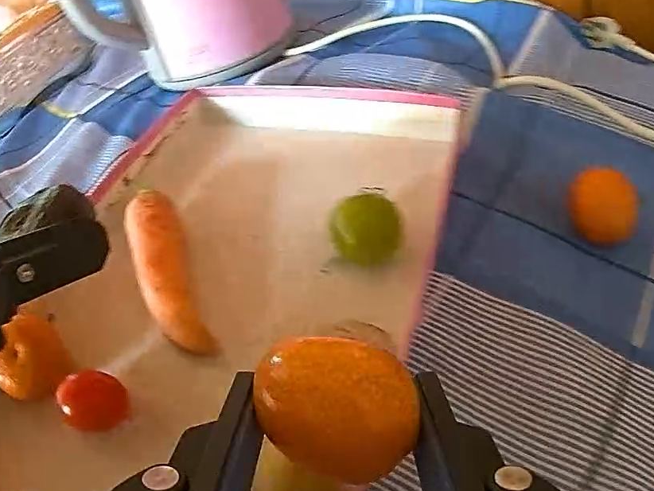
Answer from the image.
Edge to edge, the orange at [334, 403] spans 36 millimetres.
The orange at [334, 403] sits 95 millimetres from the camera.
